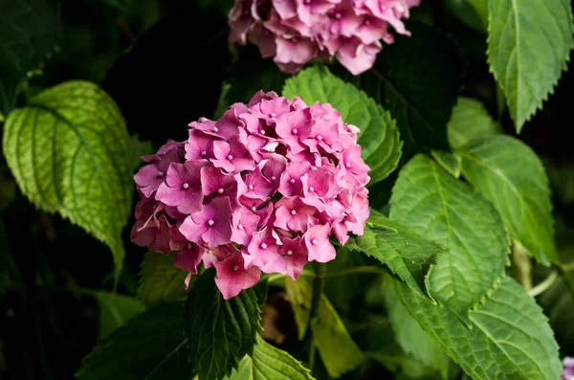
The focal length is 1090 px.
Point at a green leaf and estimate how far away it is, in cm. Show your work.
Location: (452, 230)
Opposite edges: (413, 159), (484, 295)
Size in pixels = sqrt((484 - 413)^2 + (295 - 159)^2) = 153 px
Actual size ≈ 9.3 cm
Depth = focal length * actual size / size in pixels = 1090 * 9.3 / 153 = 66.3 cm
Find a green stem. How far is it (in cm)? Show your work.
Location: (315, 307)
Opposite edges: (311, 370), (320, 264)
Size in pixels = sqrt((320 - 311)^2 + (370 - 264)^2) = 106 px
Actual size ≈ 6.7 cm
Depth = focal length * actual size / size in pixels = 1090 * 6.7 / 106 = 68.9 cm
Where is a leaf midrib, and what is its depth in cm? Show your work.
Location: (504, 181)
Opposite edges: (463, 150), (547, 259)
Size in pixels = sqrt((547 - 463)^2 + (259 - 150)^2) = 138 px
Actual size ≈ 9.7 cm
Depth = focal length * actual size / size in pixels = 1090 * 9.7 / 138 = 76.6 cm
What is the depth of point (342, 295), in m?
0.812
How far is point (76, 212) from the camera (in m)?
0.696
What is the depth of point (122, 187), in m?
0.719
